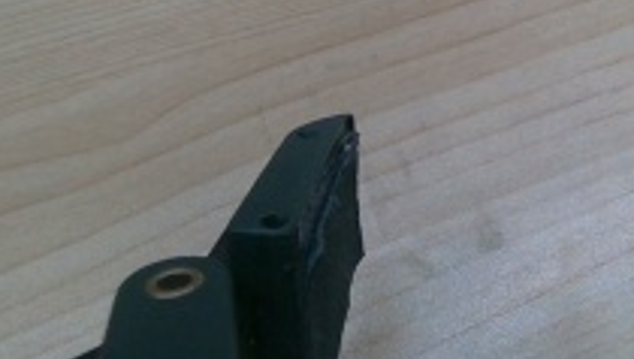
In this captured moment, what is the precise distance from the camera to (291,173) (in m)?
0.09

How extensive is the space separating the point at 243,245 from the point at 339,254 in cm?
2.0

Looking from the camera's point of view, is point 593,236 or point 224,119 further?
point 224,119

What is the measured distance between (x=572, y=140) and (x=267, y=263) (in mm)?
96

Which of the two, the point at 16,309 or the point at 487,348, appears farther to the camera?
the point at 16,309

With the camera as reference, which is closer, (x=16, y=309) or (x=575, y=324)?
(x=575, y=324)

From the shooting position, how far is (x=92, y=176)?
0.16 m

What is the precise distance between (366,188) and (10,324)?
0.08m

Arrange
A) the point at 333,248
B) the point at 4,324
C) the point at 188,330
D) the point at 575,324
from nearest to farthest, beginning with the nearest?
the point at 188,330, the point at 333,248, the point at 575,324, the point at 4,324

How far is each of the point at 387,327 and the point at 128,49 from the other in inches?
3.76

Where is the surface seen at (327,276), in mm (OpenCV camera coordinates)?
(2, 12, 85)

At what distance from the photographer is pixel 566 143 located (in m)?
0.14

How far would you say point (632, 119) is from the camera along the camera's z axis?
14.4 cm

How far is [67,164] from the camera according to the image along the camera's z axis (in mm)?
163

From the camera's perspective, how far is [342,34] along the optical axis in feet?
0.54

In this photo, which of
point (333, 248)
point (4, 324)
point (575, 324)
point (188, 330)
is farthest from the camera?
point (4, 324)

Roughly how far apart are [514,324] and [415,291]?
0.02 m

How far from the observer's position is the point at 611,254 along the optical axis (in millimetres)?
133

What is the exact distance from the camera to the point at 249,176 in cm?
15.4

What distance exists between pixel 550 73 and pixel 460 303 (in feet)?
0.20

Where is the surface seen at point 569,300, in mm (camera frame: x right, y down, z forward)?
(52, 25, 131)

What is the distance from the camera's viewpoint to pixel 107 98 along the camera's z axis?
16.8 centimetres

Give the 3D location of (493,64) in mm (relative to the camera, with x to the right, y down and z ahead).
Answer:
(43, -28, 156)
